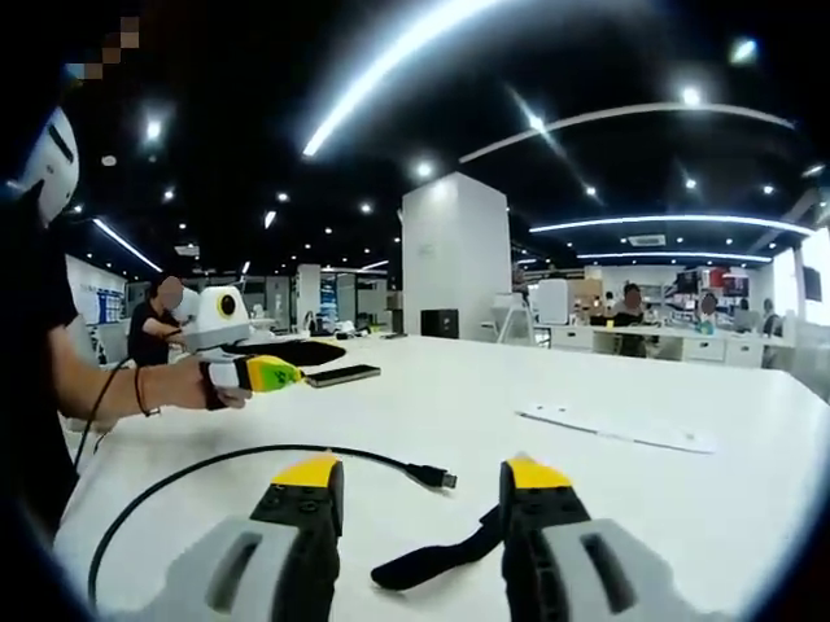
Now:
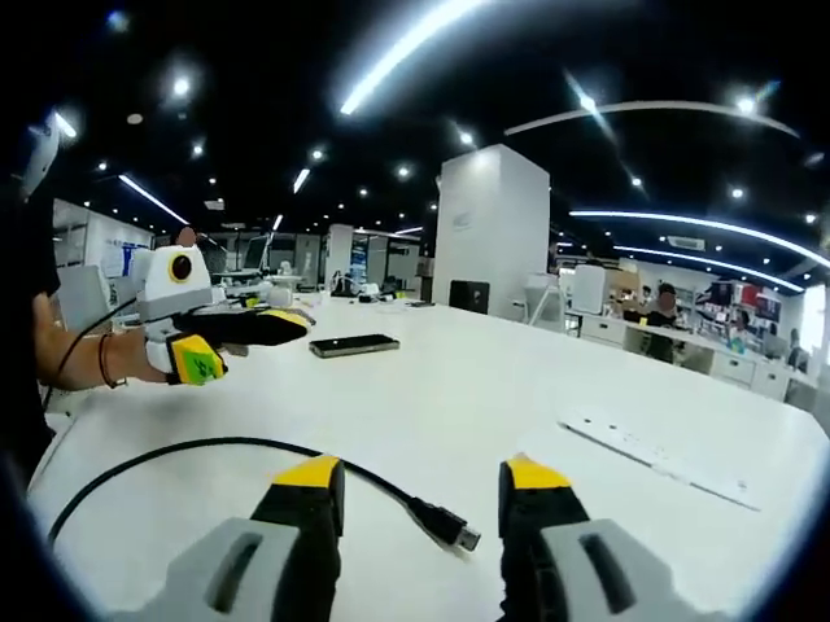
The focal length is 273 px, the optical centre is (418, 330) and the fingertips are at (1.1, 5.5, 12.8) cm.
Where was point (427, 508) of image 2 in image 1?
[417, 468]
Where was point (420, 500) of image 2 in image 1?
[413, 465]
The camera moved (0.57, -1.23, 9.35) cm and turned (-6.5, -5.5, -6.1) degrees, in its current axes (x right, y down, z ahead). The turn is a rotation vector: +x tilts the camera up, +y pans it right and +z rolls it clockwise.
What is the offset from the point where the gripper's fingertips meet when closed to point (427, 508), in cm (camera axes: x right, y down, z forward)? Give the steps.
Match in image 1: (417, 468)
Lens distortion: too large to triangulate
Depth ≈ 14.4 cm
Right of the camera ≈ 0.6 cm
Down from the camera ≈ 11.1 cm
Offset = (right, down, depth) − fingertips = (0.6, 11.1, 14.4) − (1.1, 5.5, 12.8) = (-0.5, 5.6, 1.6) cm
If I closed now, would that point be between the fingertips? no
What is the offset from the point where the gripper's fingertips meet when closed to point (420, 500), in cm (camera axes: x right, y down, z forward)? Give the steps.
Match in image 1: (413, 465)
Lens distortion: too large to triangulate
Depth ≈ 15.2 cm
Right of the camera ≈ 0.2 cm
Down from the camera ≈ 11.0 cm
Offset = (right, down, depth) − fingertips = (0.2, 11.0, 15.2) − (1.1, 5.5, 12.8) = (-0.9, 5.5, 2.4) cm
If I closed now, would that point be between the fingertips? no
